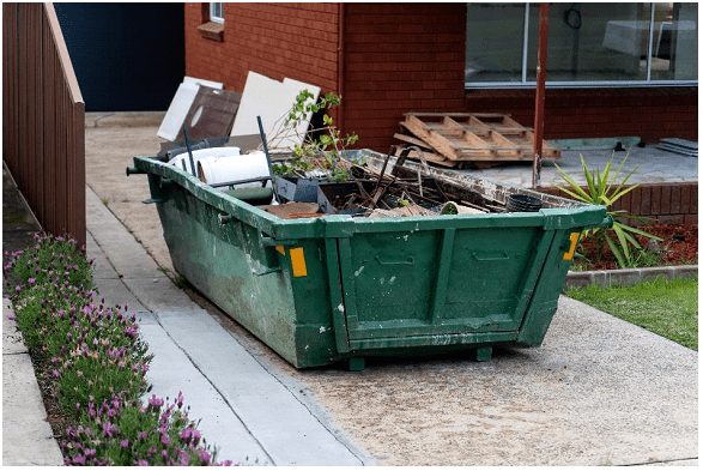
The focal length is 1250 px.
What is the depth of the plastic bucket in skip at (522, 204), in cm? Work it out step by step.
Endpoints: (506, 203), (542, 203)
Actual size ≈ 21.1 cm
Apparent size = 542 - 506 = 36 px
Depth = focal length * actual size / apparent size = 1250 * 21.1 / 36 = 732.6 cm
